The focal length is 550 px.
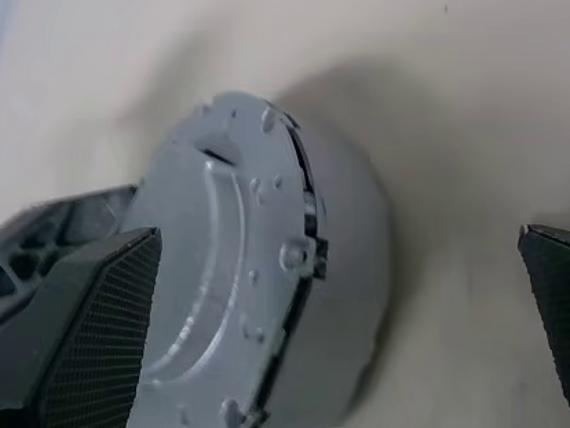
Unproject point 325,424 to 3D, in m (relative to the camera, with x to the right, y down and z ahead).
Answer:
(0.009, 0.047, 0.125)

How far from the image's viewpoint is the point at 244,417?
107mm

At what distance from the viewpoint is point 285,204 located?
113 millimetres

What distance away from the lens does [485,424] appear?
0.101m

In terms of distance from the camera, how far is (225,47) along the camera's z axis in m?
0.210

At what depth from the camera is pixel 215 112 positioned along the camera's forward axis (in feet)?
0.458

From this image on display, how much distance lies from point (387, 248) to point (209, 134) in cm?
5.3

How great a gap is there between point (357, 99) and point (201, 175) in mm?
48

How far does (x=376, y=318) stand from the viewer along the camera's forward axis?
0.399 ft

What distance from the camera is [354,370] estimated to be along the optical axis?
0.121m

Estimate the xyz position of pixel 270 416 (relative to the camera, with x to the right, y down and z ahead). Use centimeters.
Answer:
(-0.3, 4.0, 11.1)

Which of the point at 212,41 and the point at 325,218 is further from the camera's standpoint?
the point at 212,41

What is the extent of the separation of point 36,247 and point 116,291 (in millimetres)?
83

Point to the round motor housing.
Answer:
(355, 269)

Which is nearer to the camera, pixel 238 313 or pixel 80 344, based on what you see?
pixel 80 344

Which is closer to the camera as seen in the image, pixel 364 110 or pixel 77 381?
pixel 77 381

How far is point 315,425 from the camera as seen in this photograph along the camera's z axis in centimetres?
12.2

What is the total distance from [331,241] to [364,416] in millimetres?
45
